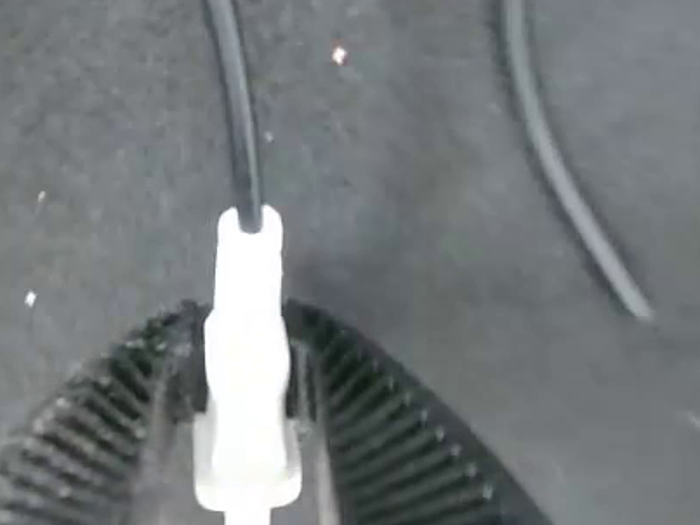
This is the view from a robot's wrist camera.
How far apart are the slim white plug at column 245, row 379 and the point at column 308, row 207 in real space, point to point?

3.3 cm.

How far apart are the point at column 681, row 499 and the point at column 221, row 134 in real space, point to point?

12.3 cm.

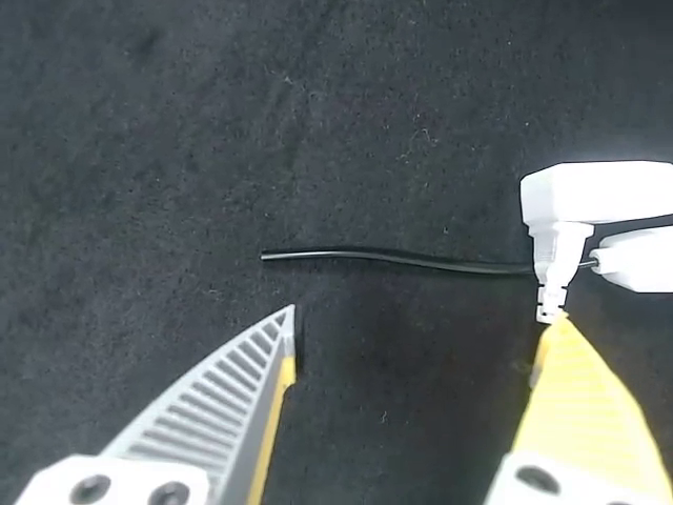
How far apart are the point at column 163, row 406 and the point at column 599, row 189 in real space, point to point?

15.7 cm.

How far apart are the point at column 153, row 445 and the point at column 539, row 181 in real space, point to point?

15.5 cm.

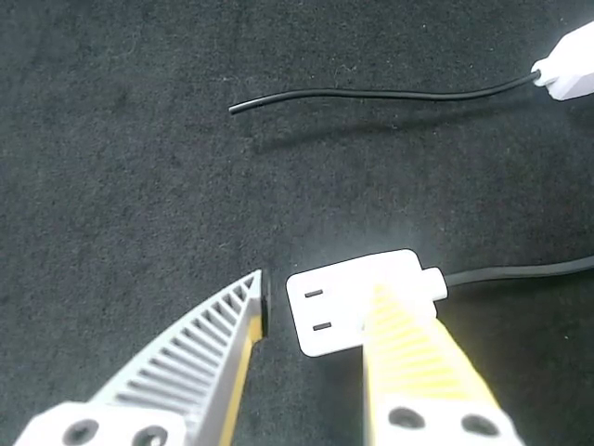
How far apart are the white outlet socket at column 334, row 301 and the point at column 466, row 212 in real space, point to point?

7.4 cm.

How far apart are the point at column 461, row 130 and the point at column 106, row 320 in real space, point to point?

16.8 cm.

